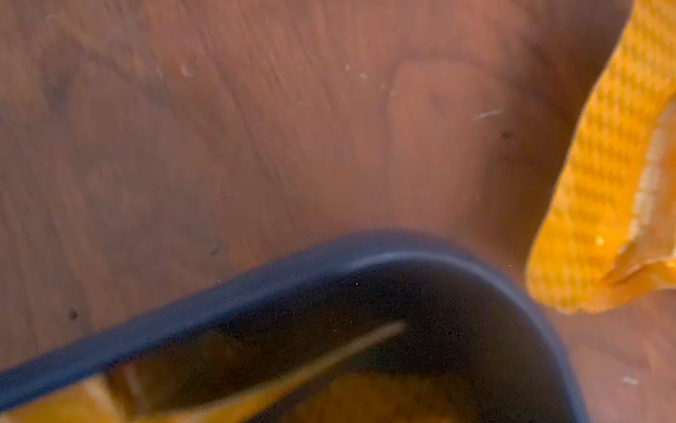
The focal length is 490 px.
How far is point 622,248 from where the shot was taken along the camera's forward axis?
4.79 inches

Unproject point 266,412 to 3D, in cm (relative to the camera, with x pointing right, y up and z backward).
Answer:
(-1.6, -4.3, -10.8)

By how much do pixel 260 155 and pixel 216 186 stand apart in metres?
0.012

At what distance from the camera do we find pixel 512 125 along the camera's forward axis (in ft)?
0.403

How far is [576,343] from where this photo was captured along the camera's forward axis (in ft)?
0.389

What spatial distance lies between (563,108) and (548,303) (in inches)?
1.77

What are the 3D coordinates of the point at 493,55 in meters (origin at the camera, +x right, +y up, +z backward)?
(0.037, 0.034, -0.124)

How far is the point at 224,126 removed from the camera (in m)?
0.115

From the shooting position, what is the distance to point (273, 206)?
0.114 m

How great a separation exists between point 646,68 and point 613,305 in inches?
2.03

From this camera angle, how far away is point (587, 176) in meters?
0.113

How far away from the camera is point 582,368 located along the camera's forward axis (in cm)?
11.8

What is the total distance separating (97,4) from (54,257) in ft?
0.177

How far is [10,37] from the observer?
111 mm

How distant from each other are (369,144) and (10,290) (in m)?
0.086

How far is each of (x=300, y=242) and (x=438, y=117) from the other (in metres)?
0.043

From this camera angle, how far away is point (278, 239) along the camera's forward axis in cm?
11.4

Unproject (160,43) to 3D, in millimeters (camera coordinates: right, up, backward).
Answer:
(-40, 35, -115)
